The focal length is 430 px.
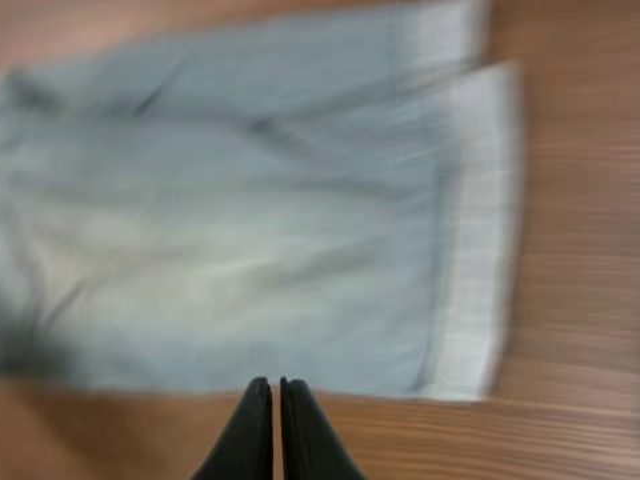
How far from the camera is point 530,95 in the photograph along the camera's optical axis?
0.239m

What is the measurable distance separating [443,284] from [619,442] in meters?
0.140

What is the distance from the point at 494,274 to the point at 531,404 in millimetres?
88

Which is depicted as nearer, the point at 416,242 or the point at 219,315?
the point at 416,242

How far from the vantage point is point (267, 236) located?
28.9 centimetres

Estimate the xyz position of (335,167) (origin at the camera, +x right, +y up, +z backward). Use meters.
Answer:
(0.009, 0.045, -0.269)

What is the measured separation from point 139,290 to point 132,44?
175 mm

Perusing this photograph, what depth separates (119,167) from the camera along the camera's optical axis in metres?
0.301

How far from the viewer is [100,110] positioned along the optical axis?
294 mm

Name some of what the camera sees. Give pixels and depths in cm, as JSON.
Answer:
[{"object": "denim", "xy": [208, 240], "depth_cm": 29.9}]

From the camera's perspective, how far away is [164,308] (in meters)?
0.321

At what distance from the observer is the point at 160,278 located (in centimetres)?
31.5

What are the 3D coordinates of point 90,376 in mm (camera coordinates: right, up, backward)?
(-196, -117, -353)

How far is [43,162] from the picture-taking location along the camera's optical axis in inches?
12.36

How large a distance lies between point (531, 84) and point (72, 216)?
1.052 ft

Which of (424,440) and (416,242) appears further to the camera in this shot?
(424,440)

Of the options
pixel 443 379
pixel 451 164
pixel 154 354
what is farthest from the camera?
pixel 154 354

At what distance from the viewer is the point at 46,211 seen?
324mm
